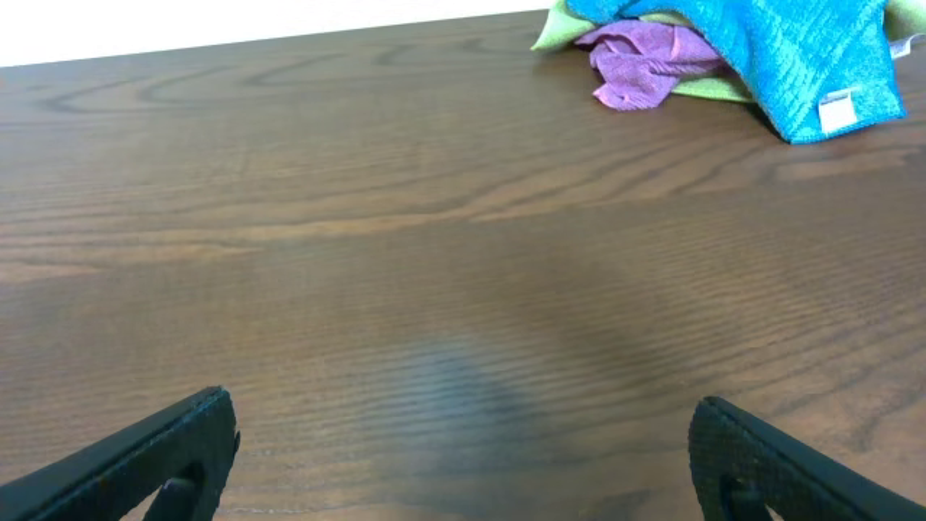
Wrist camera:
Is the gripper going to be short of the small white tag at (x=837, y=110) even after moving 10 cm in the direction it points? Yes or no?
Yes
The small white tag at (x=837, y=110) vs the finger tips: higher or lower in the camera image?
Higher
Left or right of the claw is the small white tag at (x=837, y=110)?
Right
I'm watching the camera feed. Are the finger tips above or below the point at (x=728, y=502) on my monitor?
Above
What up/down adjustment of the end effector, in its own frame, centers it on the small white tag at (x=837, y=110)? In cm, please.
Up: 2.7 cm
